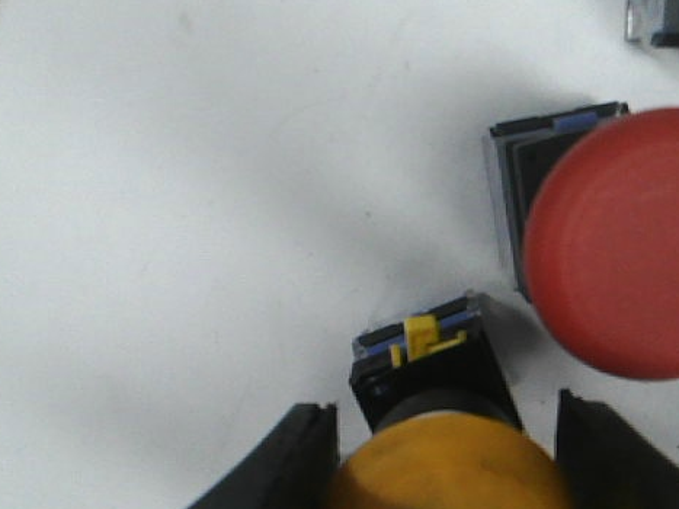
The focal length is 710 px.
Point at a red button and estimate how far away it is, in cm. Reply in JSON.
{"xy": [665, 233], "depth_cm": 9.5}
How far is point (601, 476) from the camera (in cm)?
10.4
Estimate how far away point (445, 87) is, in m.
0.161
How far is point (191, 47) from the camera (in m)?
0.155
